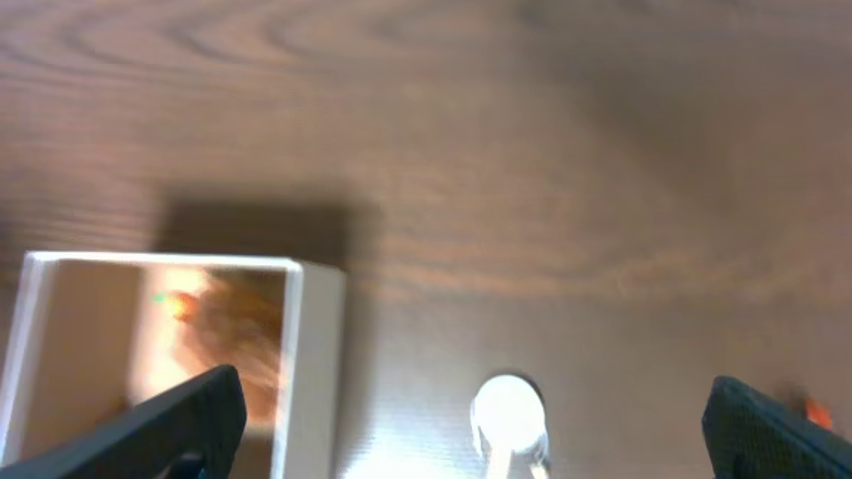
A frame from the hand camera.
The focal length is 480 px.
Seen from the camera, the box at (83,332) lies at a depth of 36.3 cm.
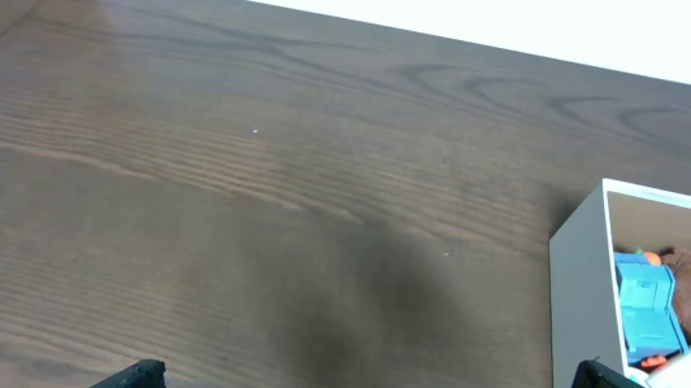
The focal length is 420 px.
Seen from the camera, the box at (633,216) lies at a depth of 36.4 cm.
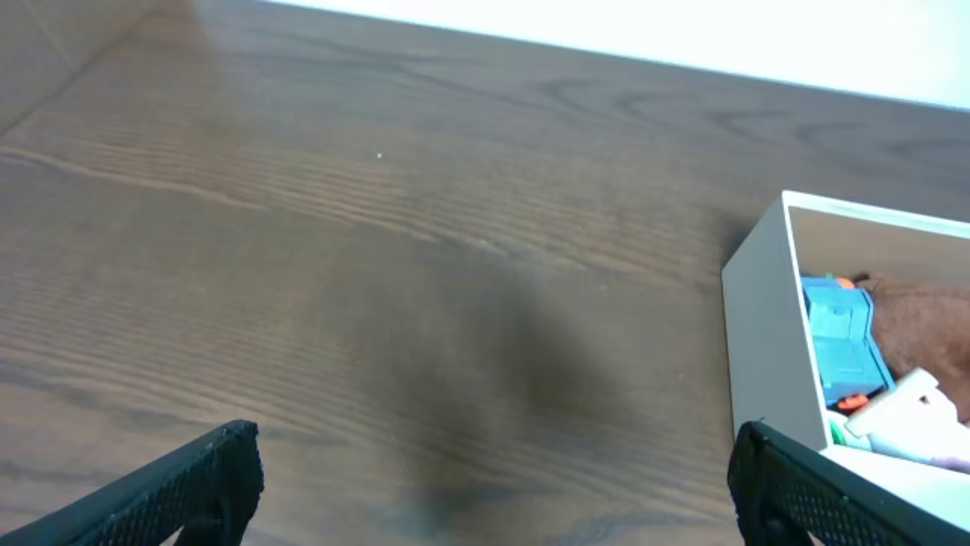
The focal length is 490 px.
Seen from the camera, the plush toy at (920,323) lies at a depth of 32.2 cm.
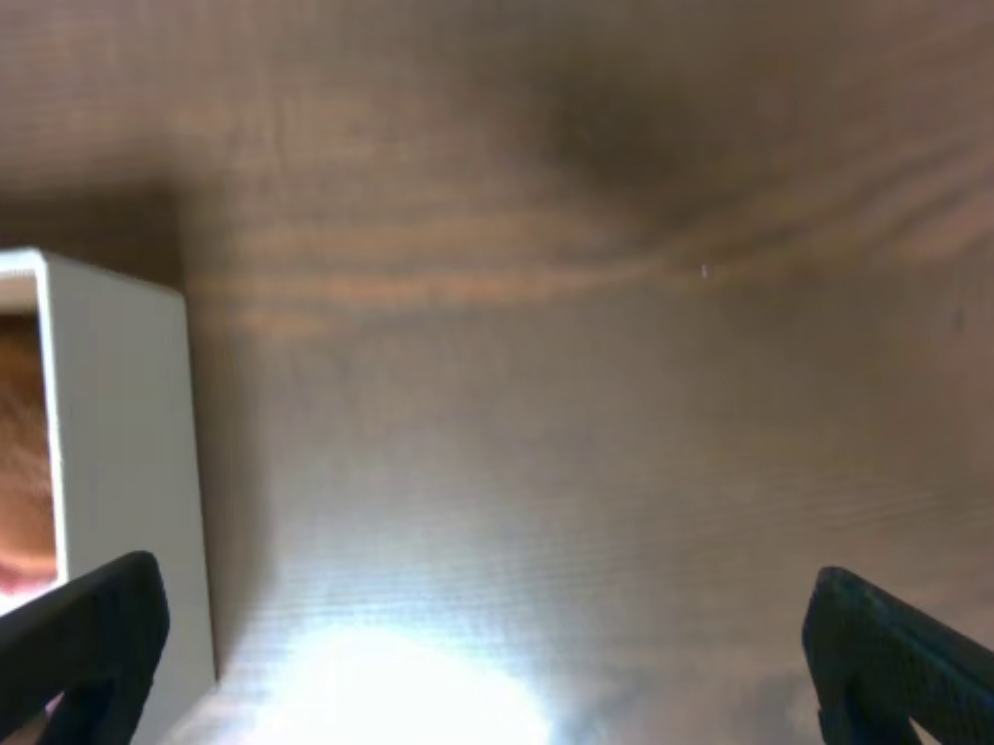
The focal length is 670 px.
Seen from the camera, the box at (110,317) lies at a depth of 25.2 cm.
